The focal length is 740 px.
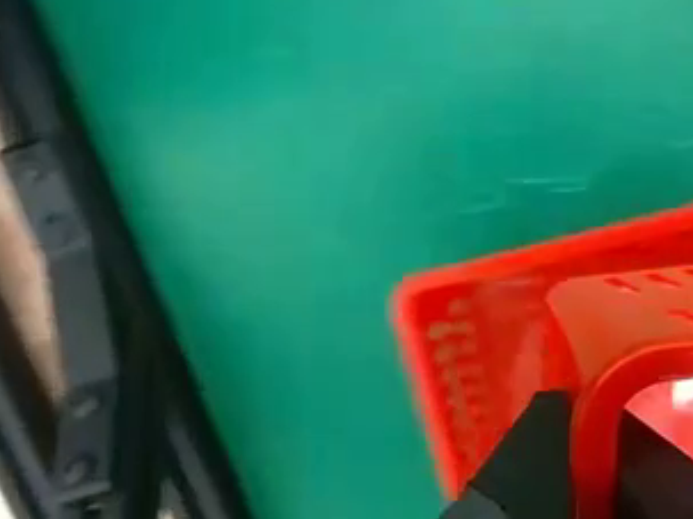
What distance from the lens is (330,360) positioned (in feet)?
0.89

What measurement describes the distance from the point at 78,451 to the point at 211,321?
6.4 centimetres

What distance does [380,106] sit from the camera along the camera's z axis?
0.804ft

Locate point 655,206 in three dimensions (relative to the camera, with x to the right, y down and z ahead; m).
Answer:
(0.102, -0.018, 0.232)

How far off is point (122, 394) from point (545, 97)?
0.16 meters

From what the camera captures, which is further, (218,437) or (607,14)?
(218,437)

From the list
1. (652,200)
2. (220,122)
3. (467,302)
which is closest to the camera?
(467,302)

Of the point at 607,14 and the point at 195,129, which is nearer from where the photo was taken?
the point at 607,14

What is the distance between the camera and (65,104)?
0.850 ft

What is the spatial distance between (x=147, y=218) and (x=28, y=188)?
0.04 metres

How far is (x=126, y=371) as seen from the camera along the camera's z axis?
0.24 metres

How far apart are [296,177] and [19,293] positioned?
0.359 ft

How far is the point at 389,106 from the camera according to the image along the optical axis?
24.4cm

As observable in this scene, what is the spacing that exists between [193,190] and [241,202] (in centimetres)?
1.6

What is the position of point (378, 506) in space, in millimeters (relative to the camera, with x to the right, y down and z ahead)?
(13, 94, 281)

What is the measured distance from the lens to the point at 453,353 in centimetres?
20.8

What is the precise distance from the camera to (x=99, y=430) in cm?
23.2

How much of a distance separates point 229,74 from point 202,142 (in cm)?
2.5

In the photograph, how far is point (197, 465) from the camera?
0.918ft

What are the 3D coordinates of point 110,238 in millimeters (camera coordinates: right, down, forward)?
(-74, -6, 261)

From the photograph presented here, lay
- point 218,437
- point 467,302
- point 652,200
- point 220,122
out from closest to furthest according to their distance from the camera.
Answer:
1. point 467,302
2. point 652,200
3. point 220,122
4. point 218,437

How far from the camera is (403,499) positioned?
10.97 inches

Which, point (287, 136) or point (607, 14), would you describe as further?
point (287, 136)
